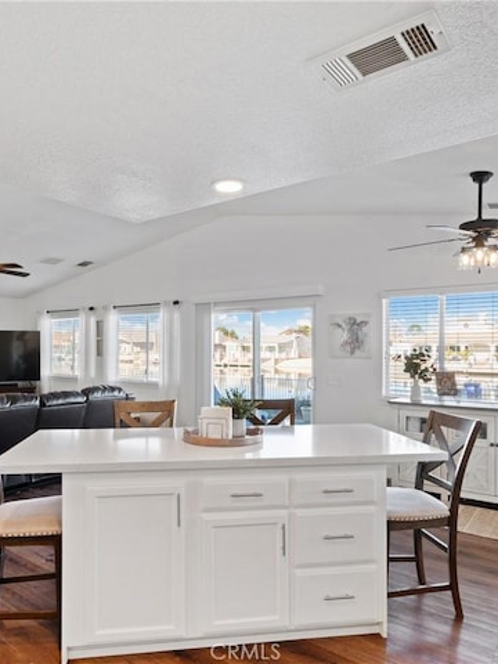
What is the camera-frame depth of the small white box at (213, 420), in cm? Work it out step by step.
Edges: (197, 422), (232, 422)
Real size across the line of sight ≈ 17.9 cm
Apparent size = 232 - 197 = 35 px
Focal length ≈ 480 px
Depth = focal length × real size / apparent size = 480 × 17.9 / 35 = 245.5 cm
